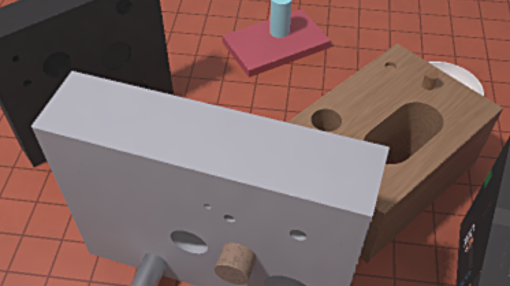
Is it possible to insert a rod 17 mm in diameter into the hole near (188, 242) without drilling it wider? Yes.
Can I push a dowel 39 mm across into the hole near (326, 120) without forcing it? No.
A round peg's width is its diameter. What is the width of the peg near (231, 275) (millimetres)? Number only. 23
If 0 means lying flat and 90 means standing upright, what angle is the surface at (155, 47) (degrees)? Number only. 90
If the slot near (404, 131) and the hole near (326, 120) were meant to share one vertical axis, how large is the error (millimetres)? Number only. 58
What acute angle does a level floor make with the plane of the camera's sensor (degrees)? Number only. 41
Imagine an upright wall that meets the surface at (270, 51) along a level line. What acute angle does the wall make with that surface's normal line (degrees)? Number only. 0
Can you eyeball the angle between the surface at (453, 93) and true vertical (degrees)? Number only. 90
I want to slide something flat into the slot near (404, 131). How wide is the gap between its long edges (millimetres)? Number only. 36
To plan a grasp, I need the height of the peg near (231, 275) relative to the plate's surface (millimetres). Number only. 17
